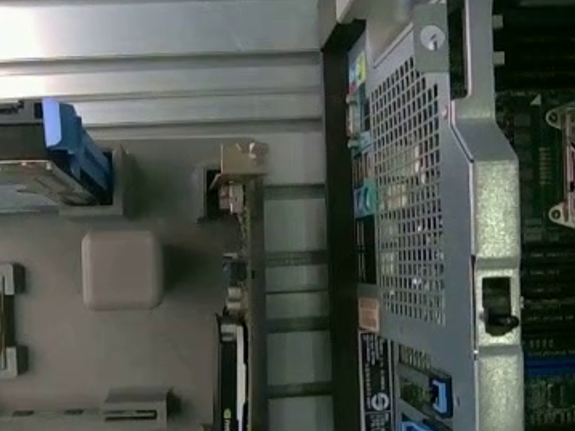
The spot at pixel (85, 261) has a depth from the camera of 22.4 cm.
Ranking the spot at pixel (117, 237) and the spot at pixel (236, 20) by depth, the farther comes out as the spot at pixel (236, 20).
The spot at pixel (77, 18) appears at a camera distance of 37.5 cm.
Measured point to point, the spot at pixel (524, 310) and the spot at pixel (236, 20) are 24.0 cm apart.
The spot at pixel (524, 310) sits 37.7 cm from the camera.
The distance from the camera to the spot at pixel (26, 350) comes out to 34.8 cm.
